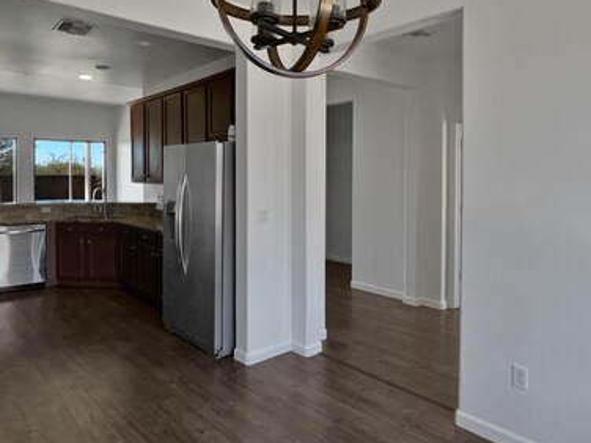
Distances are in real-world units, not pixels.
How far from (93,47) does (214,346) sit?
323 cm

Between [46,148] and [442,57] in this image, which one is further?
[46,148]

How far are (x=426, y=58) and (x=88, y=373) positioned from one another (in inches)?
186

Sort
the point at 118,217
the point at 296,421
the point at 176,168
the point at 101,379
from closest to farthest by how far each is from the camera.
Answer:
the point at 296,421 → the point at 101,379 → the point at 176,168 → the point at 118,217

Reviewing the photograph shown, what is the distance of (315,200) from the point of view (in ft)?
13.6

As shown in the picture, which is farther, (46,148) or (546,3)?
(46,148)

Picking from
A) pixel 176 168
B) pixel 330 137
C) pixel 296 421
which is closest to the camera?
pixel 296 421

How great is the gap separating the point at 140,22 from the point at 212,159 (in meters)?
1.14

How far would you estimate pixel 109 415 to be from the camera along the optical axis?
9.84ft

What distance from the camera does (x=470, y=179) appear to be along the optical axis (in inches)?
117

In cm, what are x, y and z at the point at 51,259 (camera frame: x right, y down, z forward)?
(-329, 52, 661)

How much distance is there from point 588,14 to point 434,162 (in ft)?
11.5

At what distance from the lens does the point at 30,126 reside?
7.36 metres

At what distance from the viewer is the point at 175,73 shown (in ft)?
19.6

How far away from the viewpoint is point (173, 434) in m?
2.79

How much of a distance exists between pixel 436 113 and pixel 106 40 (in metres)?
3.57

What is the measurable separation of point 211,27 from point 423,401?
9.46 feet

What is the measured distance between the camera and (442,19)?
3.20 meters

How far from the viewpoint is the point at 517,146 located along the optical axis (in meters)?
2.78

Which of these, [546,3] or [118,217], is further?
[118,217]

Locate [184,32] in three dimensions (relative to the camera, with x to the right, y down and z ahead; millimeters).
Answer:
(-736, -1233, 3394)

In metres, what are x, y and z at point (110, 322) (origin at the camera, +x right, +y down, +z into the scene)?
(-1.90, 1.04, 5.04)

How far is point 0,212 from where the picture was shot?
22.2 feet
